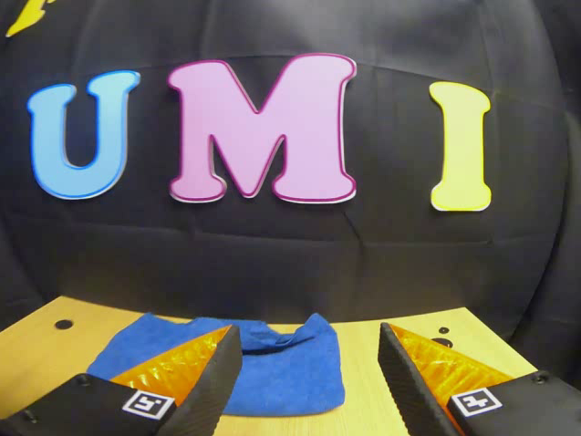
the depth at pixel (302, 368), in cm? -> roughly 43.5 centimeters
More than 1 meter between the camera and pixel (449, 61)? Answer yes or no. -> no
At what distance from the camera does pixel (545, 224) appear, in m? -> roughly 0.547 meters
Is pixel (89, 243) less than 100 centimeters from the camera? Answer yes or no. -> yes
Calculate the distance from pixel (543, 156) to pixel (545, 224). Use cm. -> roughly 20.5 centimeters
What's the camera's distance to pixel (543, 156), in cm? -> roughly 51.5 centimeters
